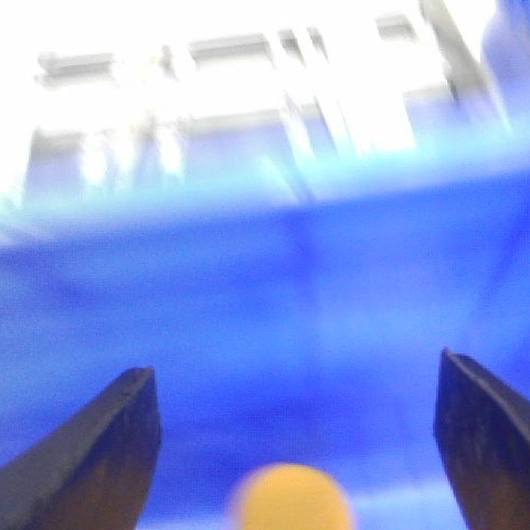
Q: you're the gripper. is the yellow button less than 50 mm from your fingertips? (yes/no)
A: no
